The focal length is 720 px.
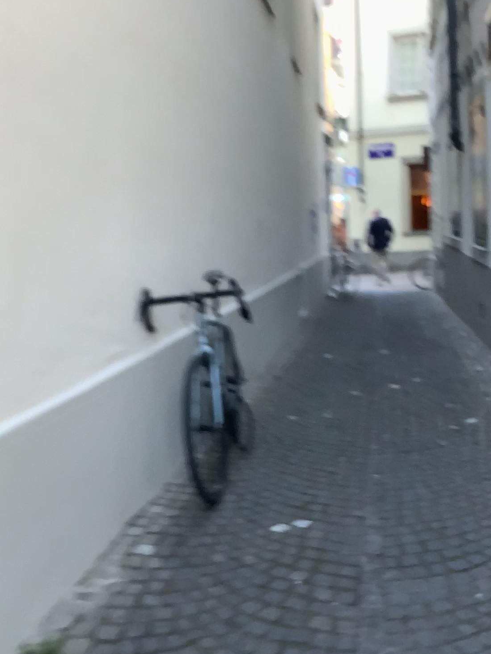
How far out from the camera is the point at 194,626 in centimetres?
230

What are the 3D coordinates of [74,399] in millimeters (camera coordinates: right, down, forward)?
(-624, 263, 2639)

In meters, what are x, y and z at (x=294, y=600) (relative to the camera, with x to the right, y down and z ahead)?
(0.17, 0.94, 2.46)

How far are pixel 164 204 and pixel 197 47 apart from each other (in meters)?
1.32

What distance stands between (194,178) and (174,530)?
2280 millimetres

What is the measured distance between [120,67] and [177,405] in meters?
1.66

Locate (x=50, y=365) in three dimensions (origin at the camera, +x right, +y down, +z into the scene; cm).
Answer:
(-68, 13, 252)

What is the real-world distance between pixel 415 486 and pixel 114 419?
150cm

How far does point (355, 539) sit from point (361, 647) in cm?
76

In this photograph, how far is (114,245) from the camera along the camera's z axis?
10.4ft

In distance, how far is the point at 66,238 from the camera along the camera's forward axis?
2.70 meters

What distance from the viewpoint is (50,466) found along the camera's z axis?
2445 millimetres

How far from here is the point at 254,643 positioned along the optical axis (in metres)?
2.21

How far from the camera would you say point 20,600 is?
2.21 metres

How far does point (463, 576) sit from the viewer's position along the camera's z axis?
2.54m

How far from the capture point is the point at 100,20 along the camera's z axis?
301 centimetres

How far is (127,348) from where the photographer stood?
329cm

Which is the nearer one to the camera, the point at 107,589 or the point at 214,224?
the point at 107,589

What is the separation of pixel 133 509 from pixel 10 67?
187 cm
